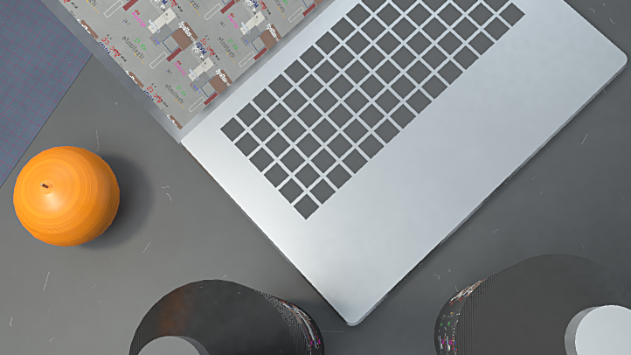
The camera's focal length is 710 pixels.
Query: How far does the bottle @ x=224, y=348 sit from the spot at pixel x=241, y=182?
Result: 30.2 cm
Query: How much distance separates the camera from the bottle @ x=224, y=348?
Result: 32.1 cm
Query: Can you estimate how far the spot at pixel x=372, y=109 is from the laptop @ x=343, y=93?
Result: 3.0 cm
